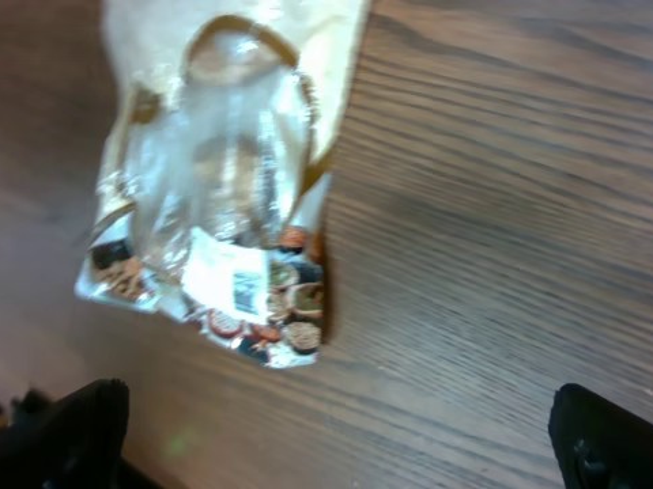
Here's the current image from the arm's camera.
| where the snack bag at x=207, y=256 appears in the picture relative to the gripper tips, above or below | above |
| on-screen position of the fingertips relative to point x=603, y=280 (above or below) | below |
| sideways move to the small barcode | 4.5 centimeters to the left |
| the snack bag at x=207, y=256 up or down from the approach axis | down |
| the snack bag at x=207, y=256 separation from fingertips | 14.1 centimeters |
